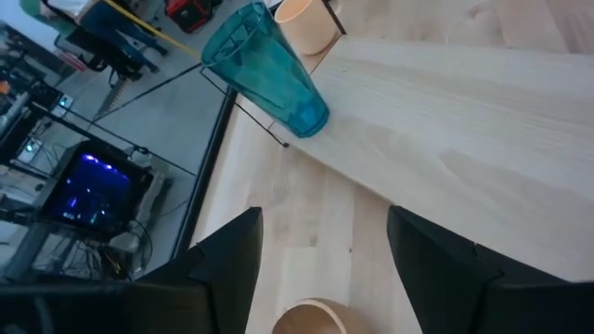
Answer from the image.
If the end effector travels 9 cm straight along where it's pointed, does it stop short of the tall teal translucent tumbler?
yes
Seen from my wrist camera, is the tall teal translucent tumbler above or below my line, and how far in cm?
up by 6.1
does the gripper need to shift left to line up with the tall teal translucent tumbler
yes
